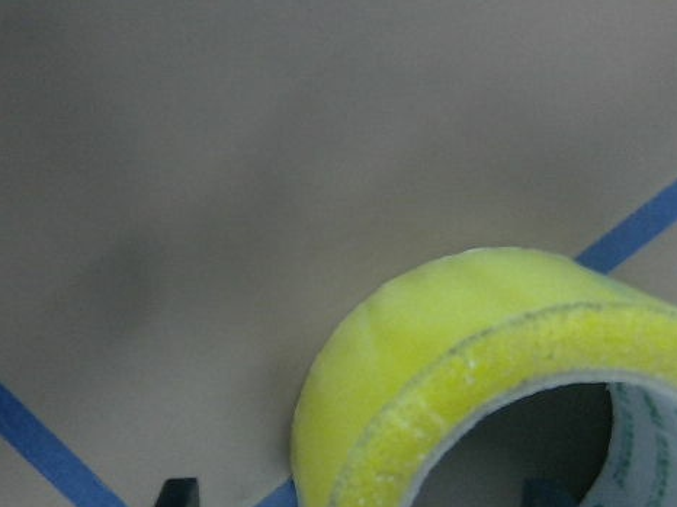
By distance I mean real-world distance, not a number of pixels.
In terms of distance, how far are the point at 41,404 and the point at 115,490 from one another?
0.101ft

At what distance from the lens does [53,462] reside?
172 millimetres

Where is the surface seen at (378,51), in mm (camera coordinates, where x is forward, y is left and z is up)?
(164, -10, 49)

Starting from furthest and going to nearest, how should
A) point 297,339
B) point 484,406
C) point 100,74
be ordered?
1. point 297,339
2. point 100,74
3. point 484,406

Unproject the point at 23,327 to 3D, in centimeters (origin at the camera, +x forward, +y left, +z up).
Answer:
(16.4, 7.8, -1.8)

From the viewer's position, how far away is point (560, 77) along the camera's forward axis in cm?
17.2

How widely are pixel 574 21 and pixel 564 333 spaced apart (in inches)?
3.27

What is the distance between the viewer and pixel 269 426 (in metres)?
0.179

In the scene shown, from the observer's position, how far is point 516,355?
0.437 feet

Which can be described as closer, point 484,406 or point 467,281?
point 484,406

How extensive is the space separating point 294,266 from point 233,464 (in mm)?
57

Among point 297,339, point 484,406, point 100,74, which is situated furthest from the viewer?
point 297,339

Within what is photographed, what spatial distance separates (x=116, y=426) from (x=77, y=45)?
95 mm

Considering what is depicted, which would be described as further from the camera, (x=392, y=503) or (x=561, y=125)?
(x=561, y=125)

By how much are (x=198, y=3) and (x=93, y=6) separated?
24mm

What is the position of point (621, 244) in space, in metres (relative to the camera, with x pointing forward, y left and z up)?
(0.184, -0.076, 0.002)

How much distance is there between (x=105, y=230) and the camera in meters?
0.162

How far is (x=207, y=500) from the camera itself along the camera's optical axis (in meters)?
0.181

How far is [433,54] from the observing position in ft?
0.546

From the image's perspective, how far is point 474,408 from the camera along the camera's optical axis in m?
0.134

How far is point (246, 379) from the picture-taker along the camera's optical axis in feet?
0.577

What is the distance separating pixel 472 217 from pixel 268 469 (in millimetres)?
88
